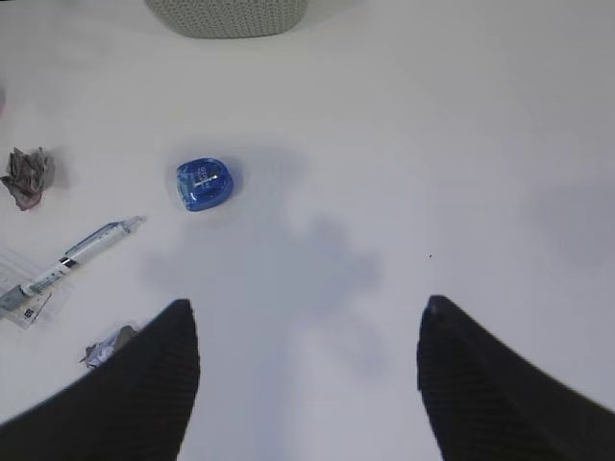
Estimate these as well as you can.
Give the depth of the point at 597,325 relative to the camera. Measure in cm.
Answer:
32.8 centimeters
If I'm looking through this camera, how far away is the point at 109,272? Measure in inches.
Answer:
14.0 inches
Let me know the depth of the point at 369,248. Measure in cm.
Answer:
35.1 centimeters
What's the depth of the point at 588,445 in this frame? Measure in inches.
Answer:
2.4 inches
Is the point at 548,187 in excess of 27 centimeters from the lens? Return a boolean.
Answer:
true
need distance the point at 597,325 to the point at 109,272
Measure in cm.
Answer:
35.1 centimeters
